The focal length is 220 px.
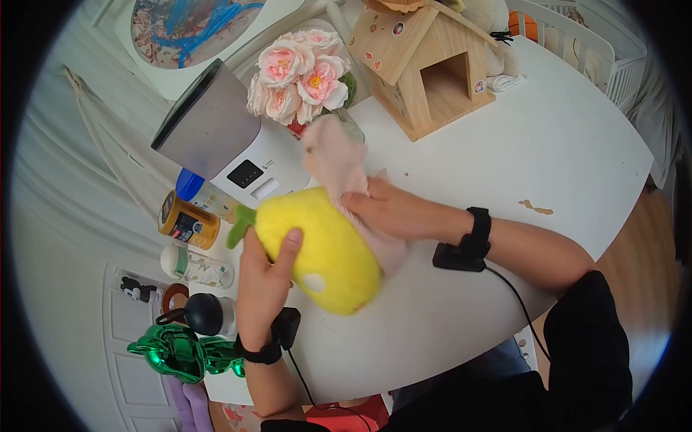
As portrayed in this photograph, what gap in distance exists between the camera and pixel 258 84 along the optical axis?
0.924 ft

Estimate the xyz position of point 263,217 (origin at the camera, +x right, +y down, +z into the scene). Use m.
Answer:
(-0.103, 0.007, 0.245)

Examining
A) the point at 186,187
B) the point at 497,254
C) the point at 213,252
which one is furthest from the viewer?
the point at 213,252

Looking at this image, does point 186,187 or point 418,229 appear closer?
point 418,229

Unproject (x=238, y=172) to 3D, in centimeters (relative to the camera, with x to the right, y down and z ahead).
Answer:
(-22.0, -7.5, 38.7)

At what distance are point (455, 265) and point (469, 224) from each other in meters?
0.068

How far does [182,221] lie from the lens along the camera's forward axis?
0.460 m

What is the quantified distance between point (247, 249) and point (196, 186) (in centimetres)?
29.5

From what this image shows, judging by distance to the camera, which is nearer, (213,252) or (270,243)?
(270,243)

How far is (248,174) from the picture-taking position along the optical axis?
1.302 ft

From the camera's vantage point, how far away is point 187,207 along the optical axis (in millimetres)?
479

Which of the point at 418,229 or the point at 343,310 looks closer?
the point at 418,229

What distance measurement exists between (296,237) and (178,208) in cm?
43.8

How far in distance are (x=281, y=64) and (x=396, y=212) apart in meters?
0.263

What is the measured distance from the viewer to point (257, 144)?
0.361m

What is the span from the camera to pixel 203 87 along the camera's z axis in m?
0.236

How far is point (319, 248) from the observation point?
247 mm

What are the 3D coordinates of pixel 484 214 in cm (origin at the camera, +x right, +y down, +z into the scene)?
(14.2, 0.3, 20.7)

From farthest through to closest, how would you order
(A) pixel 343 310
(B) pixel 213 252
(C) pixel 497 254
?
(B) pixel 213 252 > (A) pixel 343 310 > (C) pixel 497 254

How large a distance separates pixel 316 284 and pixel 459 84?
1.859 feet

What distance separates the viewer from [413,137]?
16.20 inches

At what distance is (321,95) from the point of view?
288 millimetres

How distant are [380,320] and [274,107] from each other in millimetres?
375
